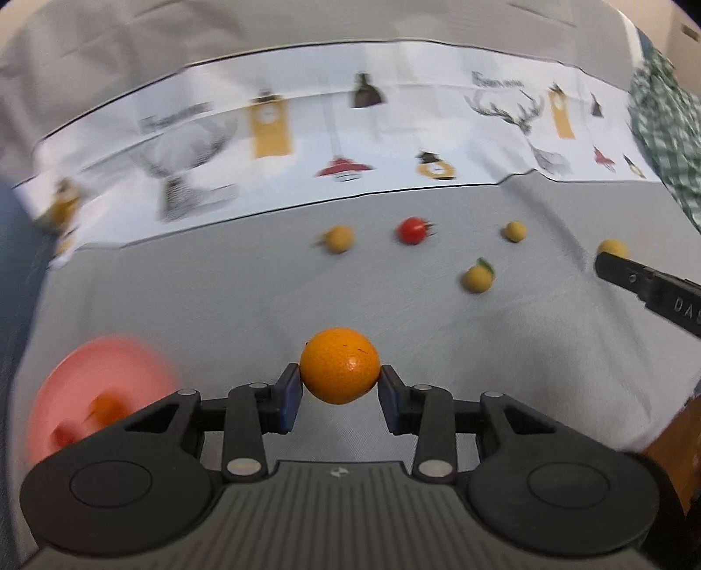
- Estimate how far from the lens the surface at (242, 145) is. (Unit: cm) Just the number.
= 46.9
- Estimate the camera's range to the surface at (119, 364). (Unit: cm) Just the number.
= 25.9
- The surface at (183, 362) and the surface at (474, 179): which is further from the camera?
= surface at (474, 179)
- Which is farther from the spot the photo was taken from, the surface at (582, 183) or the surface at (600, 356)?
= surface at (582, 183)
